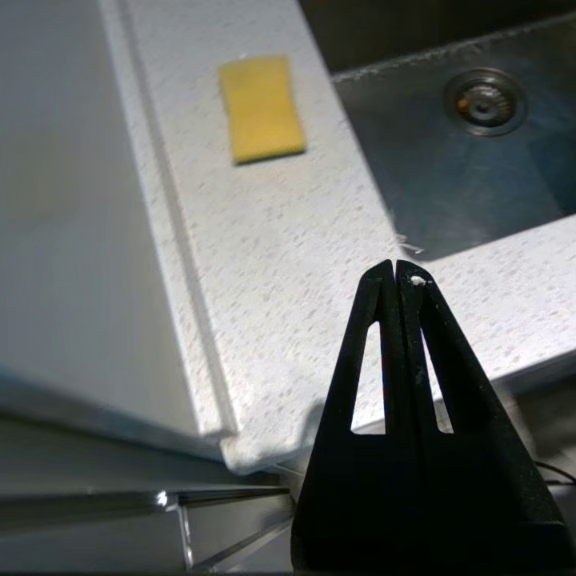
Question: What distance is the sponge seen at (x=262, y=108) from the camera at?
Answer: 43.1 cm

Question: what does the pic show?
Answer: A black gripper is held over the corner of a speckled white counter, with a yellow sponge lying beside a metal sink.

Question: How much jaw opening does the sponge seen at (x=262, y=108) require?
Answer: 5.5 cm

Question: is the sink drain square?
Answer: No, it's round.

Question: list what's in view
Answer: A yellow sponge, a speckled white countertop, a metal sink with a drain, a black gripper and some grey surfaces at the left.

